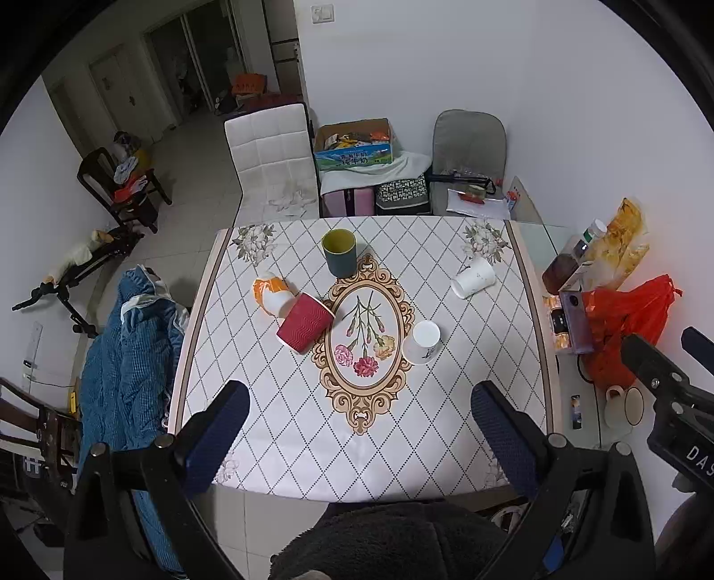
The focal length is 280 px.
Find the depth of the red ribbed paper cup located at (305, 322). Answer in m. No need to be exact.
The camera is 0.53 meters from the red ribbed paper cup located at (305, 322).
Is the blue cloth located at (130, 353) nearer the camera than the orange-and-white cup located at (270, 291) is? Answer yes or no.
no
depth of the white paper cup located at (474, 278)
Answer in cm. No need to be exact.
57 centimeters.
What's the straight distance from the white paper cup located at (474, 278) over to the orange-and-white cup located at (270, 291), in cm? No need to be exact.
They're about 45 centimeters apart.
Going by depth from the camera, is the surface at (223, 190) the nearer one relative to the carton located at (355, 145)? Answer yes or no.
no
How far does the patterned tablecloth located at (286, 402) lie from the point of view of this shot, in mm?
The camera is 526 millimeters from the patterned tablecloth located at (286, 402).
